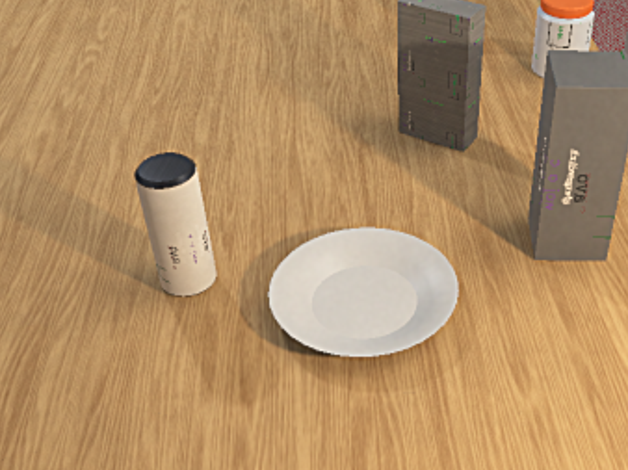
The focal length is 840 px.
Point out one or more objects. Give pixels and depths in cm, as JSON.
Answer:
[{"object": "box", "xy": [439, 67], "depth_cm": 93.3}, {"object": "plate", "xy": [363, 292], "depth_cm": 80.0}, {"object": "can", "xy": [175, 223], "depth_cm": 76.0}]

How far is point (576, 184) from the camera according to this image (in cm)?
76.1

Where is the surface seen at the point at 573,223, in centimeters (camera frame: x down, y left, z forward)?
(-1.1, -24.8, 78.9)

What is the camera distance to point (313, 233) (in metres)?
0.882

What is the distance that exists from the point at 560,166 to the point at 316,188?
29.3 centimetres

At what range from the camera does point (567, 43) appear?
3.456 ft

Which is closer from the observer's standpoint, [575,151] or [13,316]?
[575,151]

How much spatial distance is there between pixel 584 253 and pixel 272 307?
31.0 cm

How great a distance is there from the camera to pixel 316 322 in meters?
0.772

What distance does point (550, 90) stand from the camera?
730mm

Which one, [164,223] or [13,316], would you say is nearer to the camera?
[164,223]

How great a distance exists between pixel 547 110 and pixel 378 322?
247mm

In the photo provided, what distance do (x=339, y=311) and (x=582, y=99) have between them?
290mm

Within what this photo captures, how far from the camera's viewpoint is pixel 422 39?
92.6 centimetres

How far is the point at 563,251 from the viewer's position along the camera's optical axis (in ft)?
2.663

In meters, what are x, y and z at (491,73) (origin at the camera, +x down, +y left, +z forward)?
(-0.219, -0.240, 1.125)

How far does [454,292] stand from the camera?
30.13 inches
